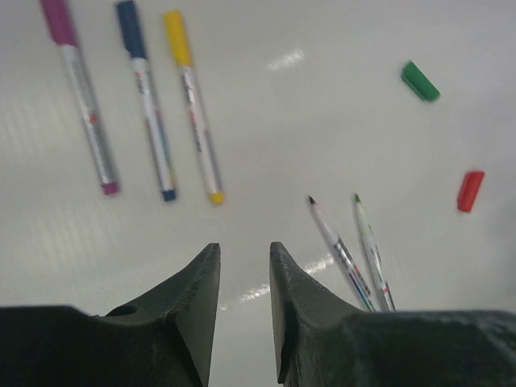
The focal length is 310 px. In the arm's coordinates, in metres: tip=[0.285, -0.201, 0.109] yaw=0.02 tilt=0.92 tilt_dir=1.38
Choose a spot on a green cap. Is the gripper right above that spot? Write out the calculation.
Green cap: pixel (413, 76)
Going straight down, the gripper lands at: (217, 236)
Error right in the picture ≈ 0.170 m
Error up in the picture ≈ 0.139 m
Picture right, in the arm's axes = (cos(yaw), sin(yaw)) = (cos(0.02), sin(0.02)) = (1.000, 0.020)
Picture up, in the arm's axes = (-sin(yaw), cos(yaw)) = (-0.020, 1.000)
Move = error right * picture right + error up * picture up = 0.170 * (1.000, 0.020) + 0.139 * (-0.020, 1.000) = (0.167, 0.142) m
Target = tip + move = (0.285, -0.201) + (0.167, 0.142) = (0.452, -0.059) m
Distance to move = sqrt(0.167^2 + 0.142^2) = 0.219 m
Lined up (within 0.02 m)? 0.219 >= 0.02, so no
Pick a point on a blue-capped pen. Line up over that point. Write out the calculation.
Blue-capped pen: pixel (135, 35)
Going straight down, the gripper lands at: (217, 236)
Error right in the picture ≈ -0.060 m
Error up in the picture ≈ 0.137 m
Picture right, in the arm's axes = (cos(yaw), sin(yaw)) = (cos(0.02), sin(0.02)) = (1.000, 0.020)
Picture up, in the arm's axes = (-sin(yaw), cos(yaw)) = (-0.020, 1.000)
Move = error right * picture right + error up * picture up = -0.060 * (1.000, 0.020) + 0.137 * (-0.020, 1.000) = (-0.063, 0.136) m
Target = tip + move = (0.285, -0.201) + (-0.063, 0.136) = (0.222, -0.065) m
Distance to move = sqrt((-0.063)^2 + 0.136^2) = 0.150 m
Already lined up (within 0.02 m)? 0.150 >= 0.02, so no
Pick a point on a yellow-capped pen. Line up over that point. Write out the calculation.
Yellow-capped pen: pixel (172, 19)
Going straight down, the gripper lands at: (217, 236)
Error right in the picture ≈ -0.036 m
Error up in the picture ≈ 0.153 m
Picture right, in the arm's axes = (cos(yaw), sin(yaw)) = (cos(0.02), sin(0.02)) = (1.000, 0.020)
Picture up, in the arm's axes = (-sin(yaw), cos(yaw)) = (-0.020, 1.000)
Move = error right * picture right + error up * picture up = -0.036 * (1.000, 0.020) + 0.153 * (-0.020, 1.000) = (-0.039, 0.152) m
Target = tip + move = (0.285, -0.201) + (-0.039, 0.152) = (0.246, -0.049) m
Distance to move = sqrt((-0.039)^2 + 0.152^2) = 0.157 m
Already lined up (within 0.02 m)? 0.157 >= 0.02, so no
